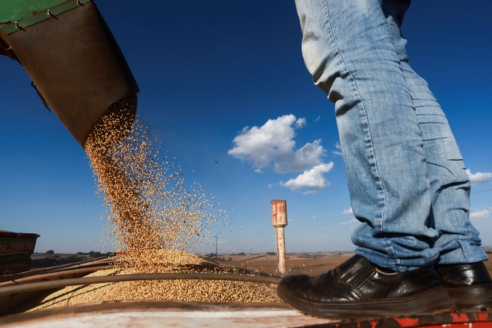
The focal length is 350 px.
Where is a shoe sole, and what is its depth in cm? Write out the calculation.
Pixel: (372, 306)
Opposite edges: (283, 300), (452, 303)
Size in pixels = sqrt((452 - 283)^2 + (303 - 300)^2) = 169 px
True size: about 28.2 cm
Depth = focal length * true size / size in pixels = 350 * 28.2 / 169 = 58.4 cm
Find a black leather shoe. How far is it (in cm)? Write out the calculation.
Pixel: (365, 292)
Opposite edges: (277, 291), (446, 292)
Size in pixels = sqrt((446 - 277)^2 + (292 - 291)^2) = 169 px
True size: about 28.8 cm
Depth = focal length * true size / size in pixels = 350 * 28.8 / 169 = 59.6 cm
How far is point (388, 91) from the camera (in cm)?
60.3
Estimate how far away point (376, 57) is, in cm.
62.2
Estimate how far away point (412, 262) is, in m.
0.571
